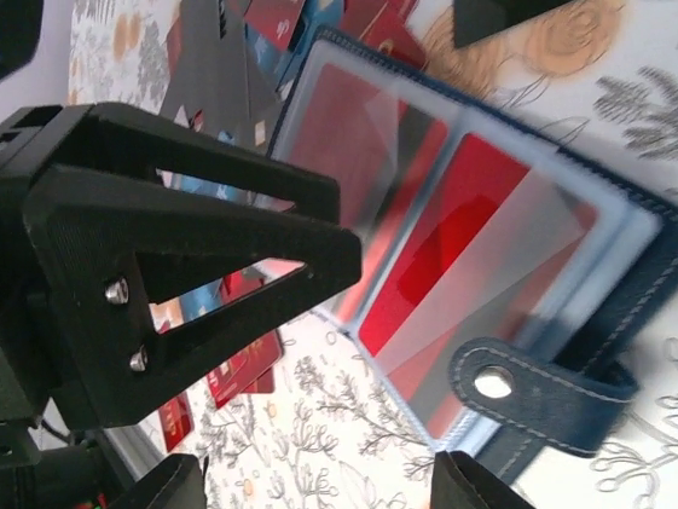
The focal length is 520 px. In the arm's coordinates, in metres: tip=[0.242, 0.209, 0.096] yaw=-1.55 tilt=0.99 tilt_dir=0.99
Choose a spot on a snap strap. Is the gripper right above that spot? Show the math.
Snap strap: pixel (525, 394)
Spot straight below the gripper: (524, 430)
Offset right in the image ≈ 0.001 m
Offset up in the image ≈ 0.010 m
Image right, in the arm's axes = (cos(yaw), sin(yaw)) = (cos(-1.55), sin(-1.55)) = (0.021, -1.000)
Image up, in the arm's axes = (-sin(yaw), cos(yaw)) = (1.000, 0.021)
Move = offset right × image right + offset up × image up = 0.001 × (0.021, -1.000) + 0.010 × (1.000, 0.021) = (0.010, -0.001) m
New position = tip + move = (0.242, 0.209) + (0.010, -0.001) = (0.252, 0.208) m
Length of the move = √(0.010² + (-0.001)²) = 0.010 m
Lined up (within 0.02 m)? 0.010 < 0.02, so yes
